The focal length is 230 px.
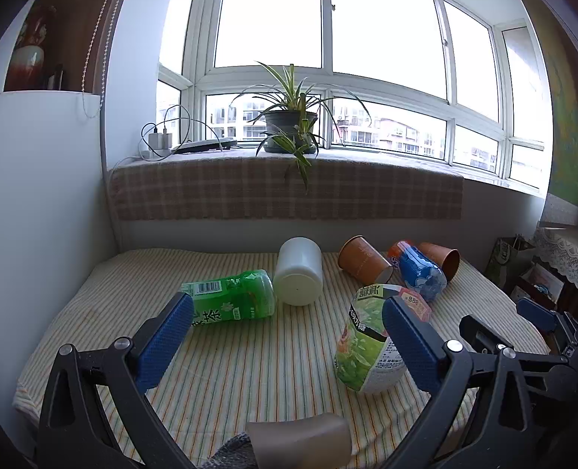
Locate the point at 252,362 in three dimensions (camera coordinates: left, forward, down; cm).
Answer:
(4.1, 23.5, 14.8)

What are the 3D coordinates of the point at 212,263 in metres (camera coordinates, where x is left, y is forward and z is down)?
(0.149, 0.432, 0.057)

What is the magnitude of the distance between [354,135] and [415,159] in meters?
0.431

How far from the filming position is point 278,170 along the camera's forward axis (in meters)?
0.464

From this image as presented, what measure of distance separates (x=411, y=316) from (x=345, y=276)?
33.3 cm

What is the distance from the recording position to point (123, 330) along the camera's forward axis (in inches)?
9.47

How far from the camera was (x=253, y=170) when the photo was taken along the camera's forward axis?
46.1 cm

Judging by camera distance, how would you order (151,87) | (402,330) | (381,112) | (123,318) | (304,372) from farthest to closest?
(381,112) > (151,87) > (123,318) > (304,372) > (402,330)

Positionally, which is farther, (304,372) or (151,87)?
(151,87)

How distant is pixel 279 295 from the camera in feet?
1.053

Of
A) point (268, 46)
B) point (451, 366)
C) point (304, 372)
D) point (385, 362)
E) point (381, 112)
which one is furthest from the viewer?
point (381, 112)

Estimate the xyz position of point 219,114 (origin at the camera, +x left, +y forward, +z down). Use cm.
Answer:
(38.2, 110.9, -66.4)

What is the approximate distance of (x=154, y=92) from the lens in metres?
0.586

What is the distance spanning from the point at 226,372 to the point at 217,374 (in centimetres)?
1.0

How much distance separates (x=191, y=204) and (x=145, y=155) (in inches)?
11.05

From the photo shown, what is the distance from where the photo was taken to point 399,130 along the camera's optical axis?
1203 mm

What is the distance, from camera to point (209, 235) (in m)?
0.507

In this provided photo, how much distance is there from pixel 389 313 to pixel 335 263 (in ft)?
1.174

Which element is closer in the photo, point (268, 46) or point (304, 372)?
point (304, 372)

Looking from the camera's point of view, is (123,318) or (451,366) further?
(123,318)

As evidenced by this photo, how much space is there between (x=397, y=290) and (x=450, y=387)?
0.188 metres

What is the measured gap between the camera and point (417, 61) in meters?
1.009

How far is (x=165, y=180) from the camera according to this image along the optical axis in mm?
448
